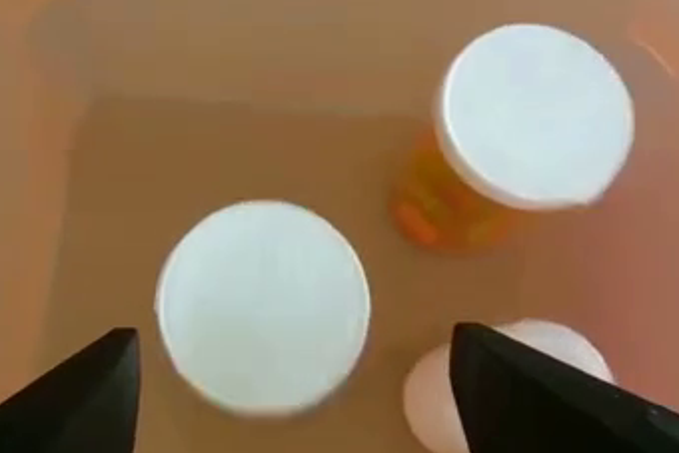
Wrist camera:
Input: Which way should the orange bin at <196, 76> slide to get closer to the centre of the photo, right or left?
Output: right
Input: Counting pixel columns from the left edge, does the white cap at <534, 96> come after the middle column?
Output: yes
